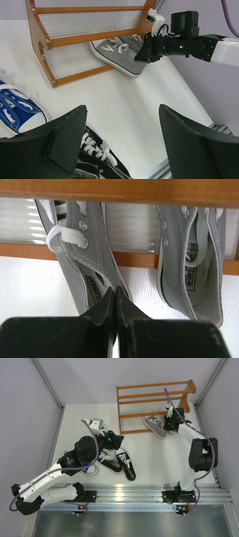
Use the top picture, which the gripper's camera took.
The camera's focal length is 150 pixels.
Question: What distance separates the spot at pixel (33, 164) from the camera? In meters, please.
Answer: 0.064 m

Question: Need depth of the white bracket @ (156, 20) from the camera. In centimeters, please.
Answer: 44.6 cm

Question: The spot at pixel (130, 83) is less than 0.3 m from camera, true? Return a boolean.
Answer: False

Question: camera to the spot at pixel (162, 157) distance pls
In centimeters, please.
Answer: 50.6 cm

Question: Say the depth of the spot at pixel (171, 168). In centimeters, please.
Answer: 10.9 cm

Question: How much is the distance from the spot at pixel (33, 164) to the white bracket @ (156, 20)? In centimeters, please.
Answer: 47.7 cm

